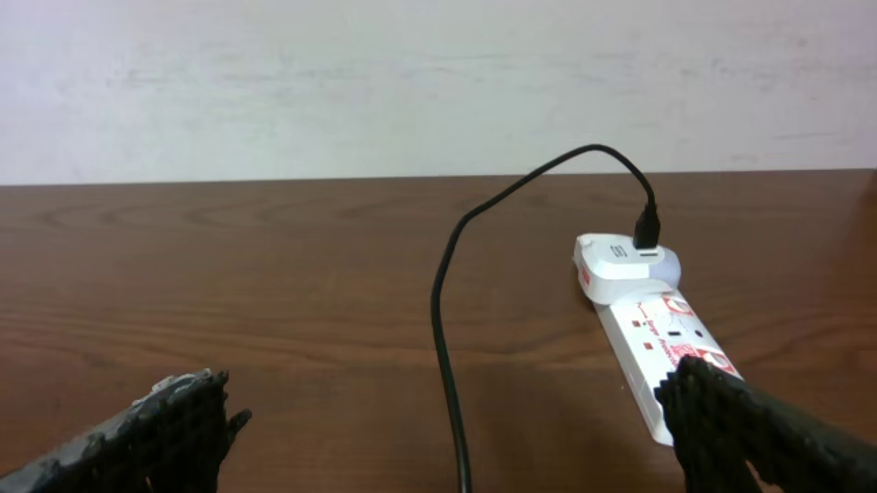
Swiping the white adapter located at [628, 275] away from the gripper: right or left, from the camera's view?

Right

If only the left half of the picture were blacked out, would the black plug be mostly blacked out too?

No

